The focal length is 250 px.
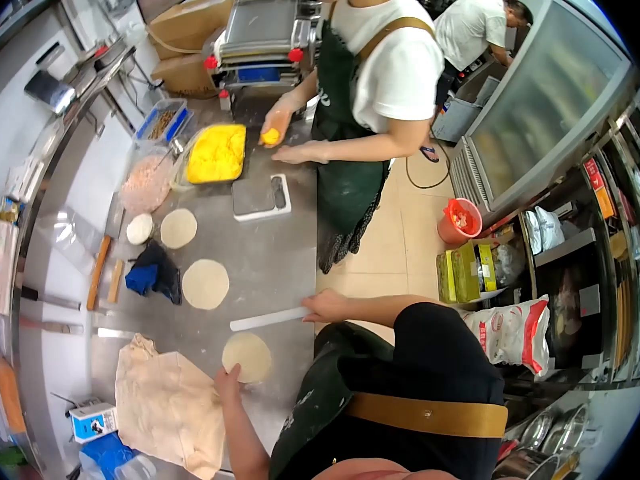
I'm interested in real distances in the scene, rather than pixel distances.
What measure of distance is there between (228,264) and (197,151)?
411 millimetres

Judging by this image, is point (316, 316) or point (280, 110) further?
point (280, 110)

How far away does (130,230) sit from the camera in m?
0.617

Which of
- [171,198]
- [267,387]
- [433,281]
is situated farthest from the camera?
[433,281]

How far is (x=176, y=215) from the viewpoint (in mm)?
688

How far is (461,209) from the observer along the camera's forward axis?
148.7cm

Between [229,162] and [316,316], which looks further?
[229,162]

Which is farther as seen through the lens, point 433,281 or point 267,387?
point 433,281

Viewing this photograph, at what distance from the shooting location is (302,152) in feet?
1.999

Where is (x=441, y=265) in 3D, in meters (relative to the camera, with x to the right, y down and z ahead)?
(0.792, 0.161, 1.460)

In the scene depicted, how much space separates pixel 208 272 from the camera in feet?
2.134

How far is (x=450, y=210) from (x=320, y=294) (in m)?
1.187

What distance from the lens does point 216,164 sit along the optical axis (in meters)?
0.745

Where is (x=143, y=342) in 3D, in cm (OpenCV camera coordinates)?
(-52.3, 30.8, 54.8)

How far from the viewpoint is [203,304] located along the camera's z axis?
61.8 centimetres

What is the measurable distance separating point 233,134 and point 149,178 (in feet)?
1.115

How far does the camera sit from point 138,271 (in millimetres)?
613

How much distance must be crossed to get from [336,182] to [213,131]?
47.2cm

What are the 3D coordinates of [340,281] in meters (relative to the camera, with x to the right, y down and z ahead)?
(0.124, 0.251, 1.463)

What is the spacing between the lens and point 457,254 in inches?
52.50

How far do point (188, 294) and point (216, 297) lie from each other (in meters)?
0.087

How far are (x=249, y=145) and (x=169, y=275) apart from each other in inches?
20.64

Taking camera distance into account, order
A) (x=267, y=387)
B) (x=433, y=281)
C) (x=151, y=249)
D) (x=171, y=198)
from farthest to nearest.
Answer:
(x=433, y=281) > (x=171, y=198) > (x=151, y=249) > (x=267, y=387)
